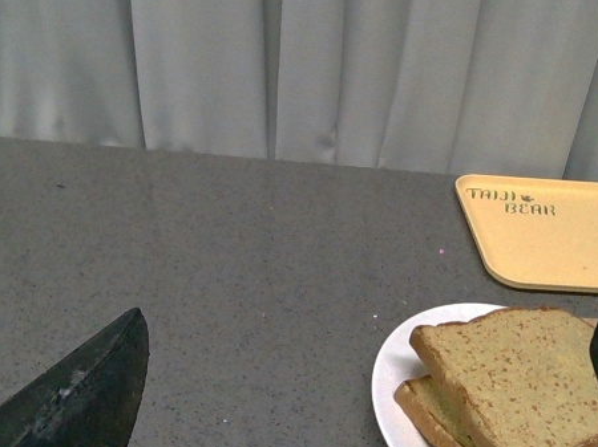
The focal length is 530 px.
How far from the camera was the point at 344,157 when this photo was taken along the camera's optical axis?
0.736 meters

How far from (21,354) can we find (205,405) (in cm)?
16.1

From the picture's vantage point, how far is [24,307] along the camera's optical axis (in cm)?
47.7

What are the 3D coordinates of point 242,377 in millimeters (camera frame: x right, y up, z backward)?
(-44, -121, -416)

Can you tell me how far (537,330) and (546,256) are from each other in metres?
0.223

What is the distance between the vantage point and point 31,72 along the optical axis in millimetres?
730

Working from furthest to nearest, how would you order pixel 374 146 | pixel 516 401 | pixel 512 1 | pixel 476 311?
pixel 374 146, pixel 512 1, pixel 476 311, pixel 516 401

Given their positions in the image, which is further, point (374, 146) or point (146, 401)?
point (374, 146)

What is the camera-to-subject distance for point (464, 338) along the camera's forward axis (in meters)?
0.361

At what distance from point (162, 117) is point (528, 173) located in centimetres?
50.9

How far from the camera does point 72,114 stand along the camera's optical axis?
0.745 metres

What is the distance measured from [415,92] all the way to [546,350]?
15.57 inches

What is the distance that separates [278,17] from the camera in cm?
65.2

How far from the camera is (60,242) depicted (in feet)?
1.856

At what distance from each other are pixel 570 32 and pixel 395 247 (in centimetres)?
33.1

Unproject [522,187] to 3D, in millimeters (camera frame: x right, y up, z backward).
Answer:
(302, 48, -703)

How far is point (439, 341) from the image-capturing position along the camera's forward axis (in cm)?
35.4

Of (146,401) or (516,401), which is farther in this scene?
(146,401)

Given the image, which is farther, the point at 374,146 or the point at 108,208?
the point at 374,146

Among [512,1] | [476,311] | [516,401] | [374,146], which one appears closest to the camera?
[516,401]

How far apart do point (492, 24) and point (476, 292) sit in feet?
1.062

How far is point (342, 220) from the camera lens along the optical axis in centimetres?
62.4

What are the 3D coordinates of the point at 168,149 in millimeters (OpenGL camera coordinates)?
(-186, 106, -765)
